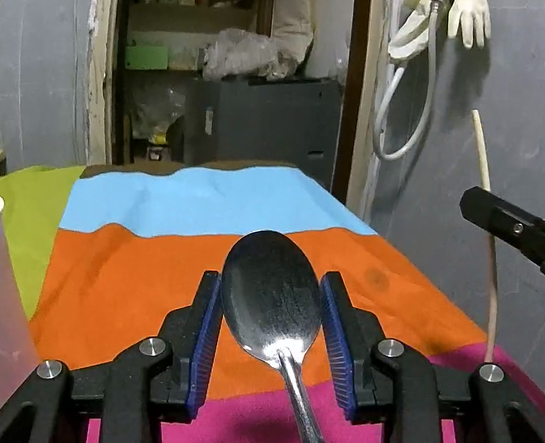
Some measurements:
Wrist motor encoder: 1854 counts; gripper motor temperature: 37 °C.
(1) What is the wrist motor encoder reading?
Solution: The wrist motor encoder reads 1854 counts.
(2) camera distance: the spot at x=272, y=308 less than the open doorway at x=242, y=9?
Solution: yes
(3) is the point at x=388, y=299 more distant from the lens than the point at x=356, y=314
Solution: yes
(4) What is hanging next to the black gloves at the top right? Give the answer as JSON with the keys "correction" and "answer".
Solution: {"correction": "The gloves are pale or off-white, not black.", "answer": "A pale looped hose or cable hangs beside them."}
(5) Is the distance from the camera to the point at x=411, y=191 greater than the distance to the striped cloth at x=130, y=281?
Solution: yes
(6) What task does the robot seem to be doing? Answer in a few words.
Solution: Holding up a spoon-like utensil
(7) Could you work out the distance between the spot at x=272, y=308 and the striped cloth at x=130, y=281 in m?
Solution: roughly 0.198 metres
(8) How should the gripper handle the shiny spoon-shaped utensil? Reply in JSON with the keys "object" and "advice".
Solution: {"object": "shiny spoon-shaped utensil", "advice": "Keep a steady, firm grip on it and move slowly, since its smooth surface could slip or twist."}
